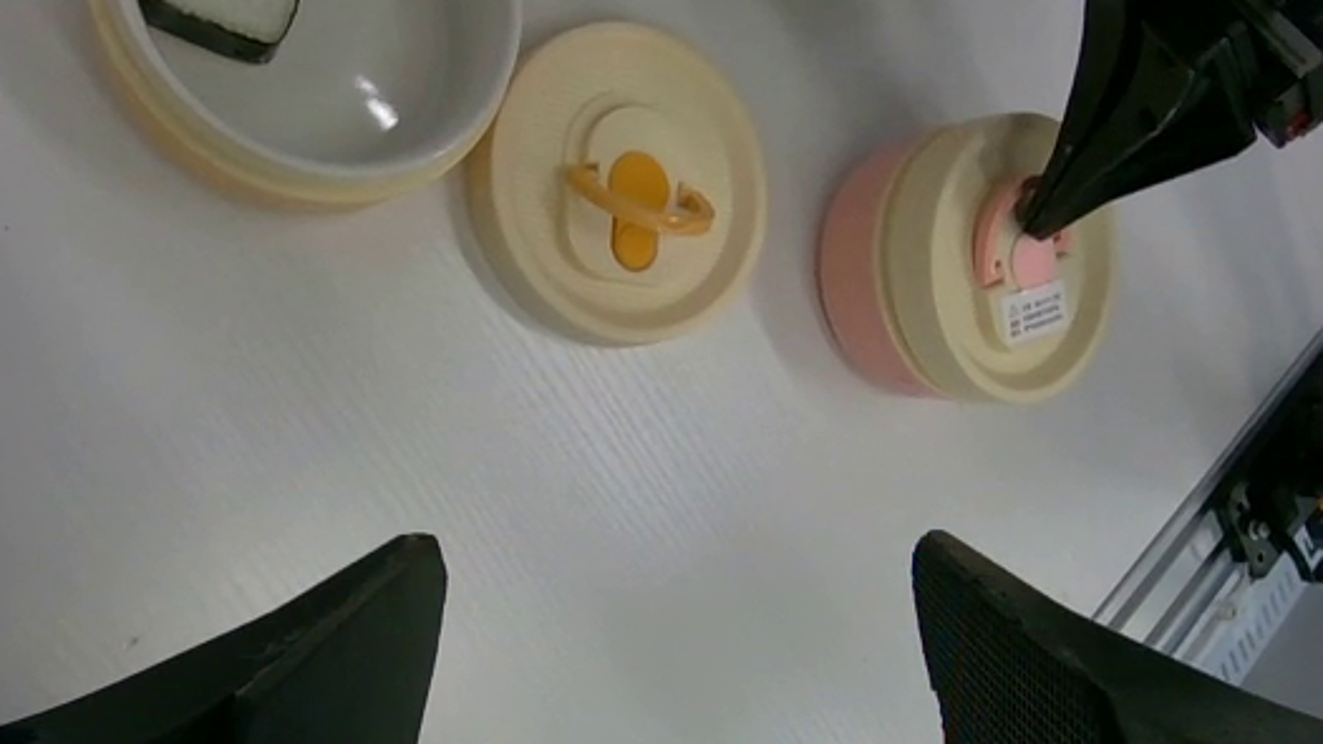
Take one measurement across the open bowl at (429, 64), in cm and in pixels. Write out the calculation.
Actual size ≈ 11.2 cm
Edges: (91, 16), (517, 16)
Size in pixels = 517 − 91 = 426 px
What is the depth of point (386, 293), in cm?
32.9
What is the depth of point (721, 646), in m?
0.406
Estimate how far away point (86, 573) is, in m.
0.287
